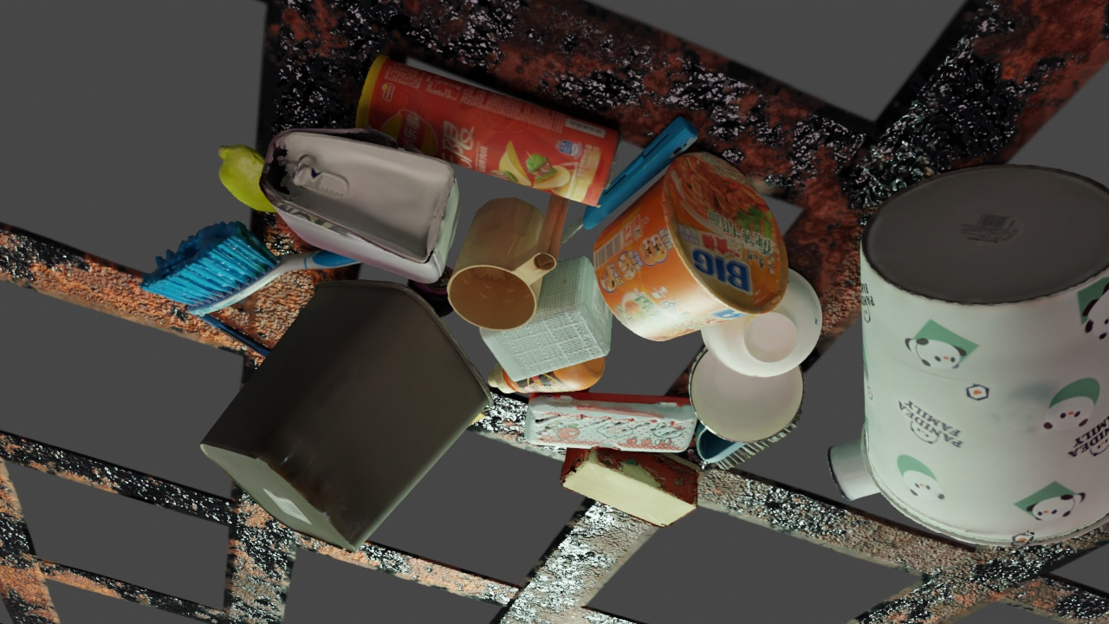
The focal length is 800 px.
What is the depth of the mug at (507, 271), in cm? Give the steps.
Opposite edges: (551, 195), (498, 330)
True size: about 13.7 cm
Apparent size = sqrt((551 - 498)^2 + (330 - 195)^2) = 145 px
Distance from the camera = focal length * true size / apparent size = 800 * 13.7 / 145 = 75.6 cm
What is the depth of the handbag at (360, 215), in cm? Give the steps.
Opposite edges: (265, 160), (456, 226)
True size: about 17.3 cm
Apparent size = sqrt((456 - 265)^2 + (226 - 160)^2) = 202 px
Distance from the camera = focal length * true size / apparent size = 800 * 17.3 / 202 = 68.5 cm
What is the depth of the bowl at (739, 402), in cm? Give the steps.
Opposite edges: (688, 392), (804, 392)
True size: about 12.2 cm
Apparent size = 804 - 688 = 116 px
Distance from the camera = focal length * true size / apparent size = 800 * 12.2 / 116 = 84.1 cm
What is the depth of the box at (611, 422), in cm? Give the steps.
Opposite edges: (526, 418), (696, 425)
True size: about 20.0 cm
Apparent size = sqrt((696 - 526)^2 + (425 - 418)^2) = 170 px
Distance from the camera = focal length * true size / apparent size = 800 * 20.0 / 170 = 94.1 cm
